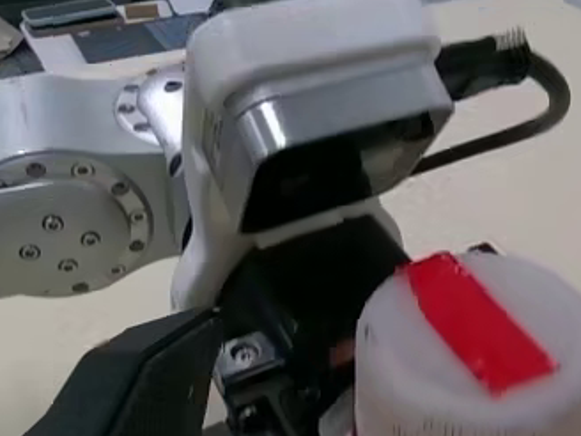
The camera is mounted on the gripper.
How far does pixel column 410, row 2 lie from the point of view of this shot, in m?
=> around 0.142 metres
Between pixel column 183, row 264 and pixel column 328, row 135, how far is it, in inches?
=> around 3.6 inches
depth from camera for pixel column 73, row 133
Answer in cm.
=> around 22.5 centimetres
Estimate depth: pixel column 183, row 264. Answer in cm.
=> around 20.9 centimetres
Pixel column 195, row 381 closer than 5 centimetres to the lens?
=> no
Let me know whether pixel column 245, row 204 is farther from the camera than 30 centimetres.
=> no
